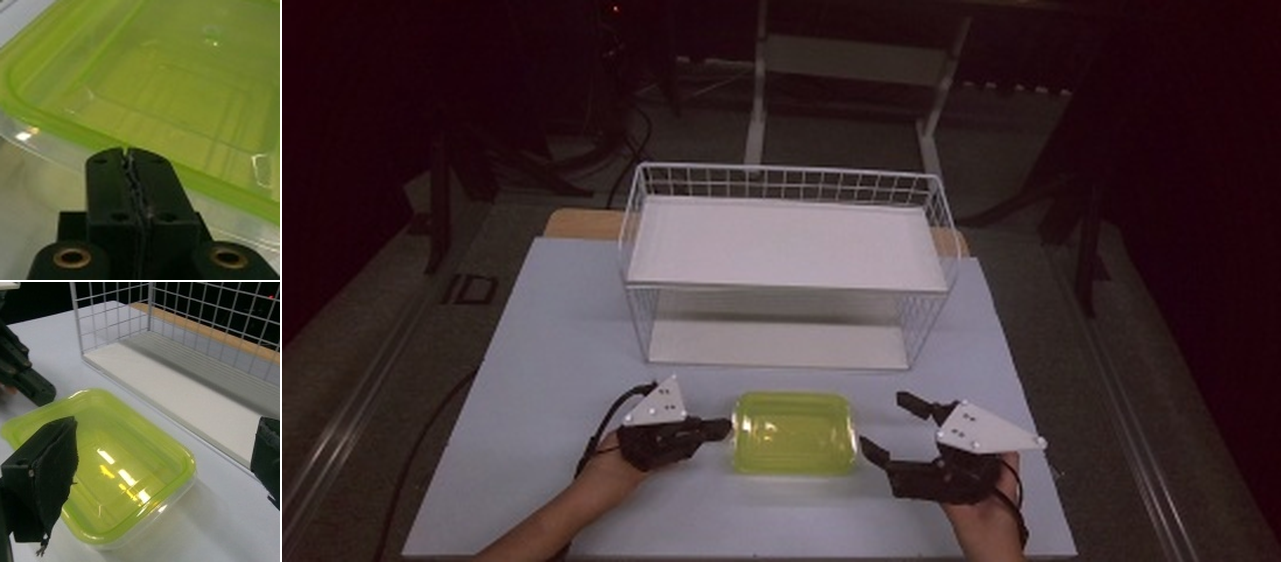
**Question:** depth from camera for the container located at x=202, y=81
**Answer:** approx. 222 mm

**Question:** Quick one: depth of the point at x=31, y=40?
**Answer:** approx. 157 mm

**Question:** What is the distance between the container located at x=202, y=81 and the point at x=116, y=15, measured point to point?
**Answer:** approx. 52 mm

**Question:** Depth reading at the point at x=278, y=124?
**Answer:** approx. 205 mm

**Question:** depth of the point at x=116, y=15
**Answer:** approx. 215 mm

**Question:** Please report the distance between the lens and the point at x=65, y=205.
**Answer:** approx. 159 mm

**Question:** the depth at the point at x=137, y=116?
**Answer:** approx. 198 mm

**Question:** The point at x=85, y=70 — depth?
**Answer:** approx. 204 mm

